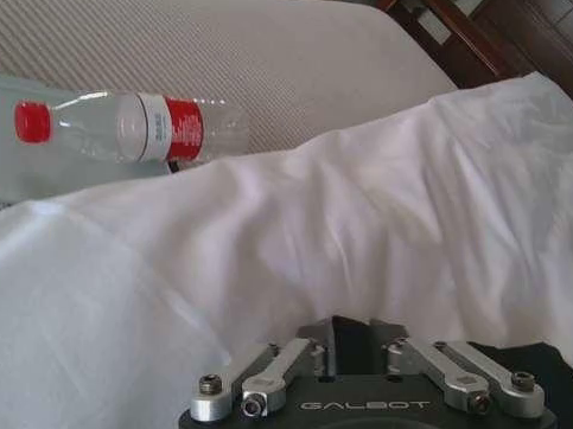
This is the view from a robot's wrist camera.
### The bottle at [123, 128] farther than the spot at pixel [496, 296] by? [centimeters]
Depth difference is 6.8cm.

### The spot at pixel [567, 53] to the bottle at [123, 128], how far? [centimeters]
Around 280.1cm.

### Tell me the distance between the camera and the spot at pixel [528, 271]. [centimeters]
40.9cm.

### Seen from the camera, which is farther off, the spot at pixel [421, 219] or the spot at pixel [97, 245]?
It would be the spot at pixel [421, 219].

